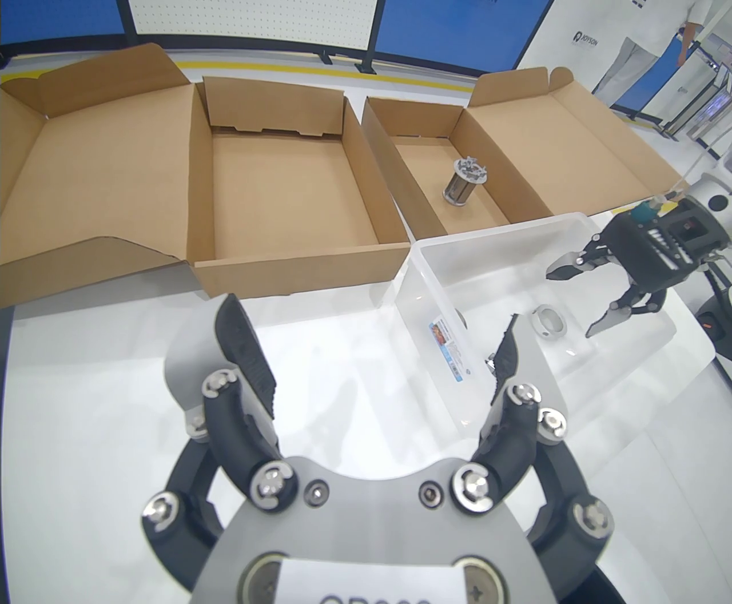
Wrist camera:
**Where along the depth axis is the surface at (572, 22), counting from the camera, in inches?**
47.6 in

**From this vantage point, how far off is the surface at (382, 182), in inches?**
13.4 in

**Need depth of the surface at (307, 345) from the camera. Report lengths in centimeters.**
28.5 cm

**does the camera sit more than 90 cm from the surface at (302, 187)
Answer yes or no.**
No

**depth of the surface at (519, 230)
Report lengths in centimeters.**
31.9 cm

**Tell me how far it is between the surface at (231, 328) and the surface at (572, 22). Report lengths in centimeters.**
213.8 cm

